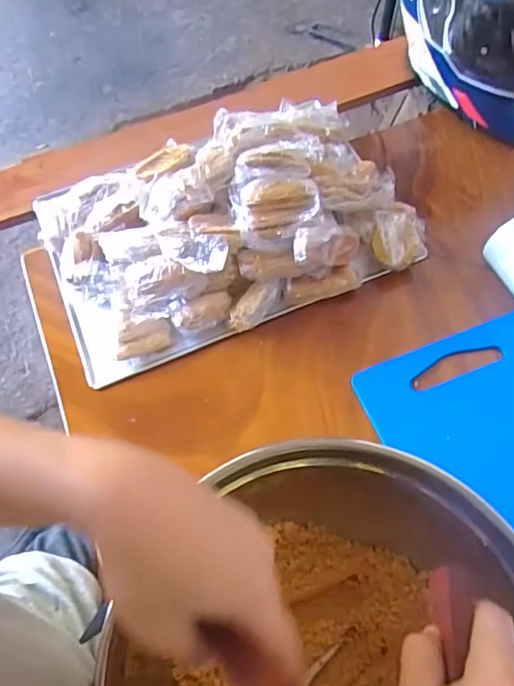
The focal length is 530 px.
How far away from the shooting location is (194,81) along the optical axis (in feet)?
6.54

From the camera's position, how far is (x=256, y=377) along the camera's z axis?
611mm

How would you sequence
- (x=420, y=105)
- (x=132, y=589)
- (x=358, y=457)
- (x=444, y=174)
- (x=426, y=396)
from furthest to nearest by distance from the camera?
(x=420, y=105) → (x=444, y=174) → (x=426, y=396) → (x=358, y=457) → (x=132, y=589)

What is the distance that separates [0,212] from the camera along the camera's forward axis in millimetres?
750

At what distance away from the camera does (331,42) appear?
6.962 feet

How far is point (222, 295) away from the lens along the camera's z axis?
64.3cm

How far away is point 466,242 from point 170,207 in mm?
391

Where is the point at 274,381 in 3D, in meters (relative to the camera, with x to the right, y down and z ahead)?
(0.020, 0.044, 0.611)

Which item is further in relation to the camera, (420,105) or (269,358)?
(420,105)

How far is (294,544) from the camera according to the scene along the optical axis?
0.50 m

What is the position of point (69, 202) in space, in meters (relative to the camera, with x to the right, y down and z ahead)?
(-0.252, -0.188, 0.715)

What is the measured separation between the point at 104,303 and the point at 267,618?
0.47 m

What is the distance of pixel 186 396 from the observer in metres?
0.61

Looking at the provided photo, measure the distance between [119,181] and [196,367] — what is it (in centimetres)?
26.6

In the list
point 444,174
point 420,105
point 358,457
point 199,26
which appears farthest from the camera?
point 199,26

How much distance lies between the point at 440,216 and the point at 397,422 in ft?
1.04

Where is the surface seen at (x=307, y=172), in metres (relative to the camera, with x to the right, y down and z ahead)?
(0.058, -0.196, 0.612)

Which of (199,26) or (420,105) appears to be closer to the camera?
(420,105)

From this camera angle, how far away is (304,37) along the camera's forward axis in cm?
211.2

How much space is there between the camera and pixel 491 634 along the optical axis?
29.6cm

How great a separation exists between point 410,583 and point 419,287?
0.35m

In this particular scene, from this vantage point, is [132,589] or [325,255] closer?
[132,589]

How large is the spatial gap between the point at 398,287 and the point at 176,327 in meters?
0.28
